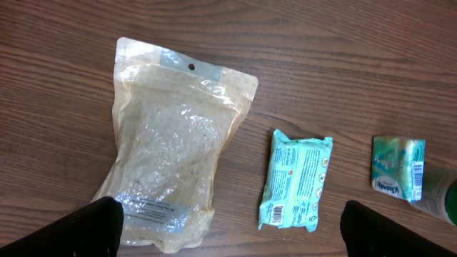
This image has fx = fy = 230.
If the hand keeps moving straight where it points, how far until the fingertips are level with the teal packet at column 300, row 155? I need it in cm. Write numbers in words. -> seventeen centimetres
how far left-right is the teal packet at column 300, row 155 relative to the hand
I need it in cm. Write numbers in words. -> right nine centimetres
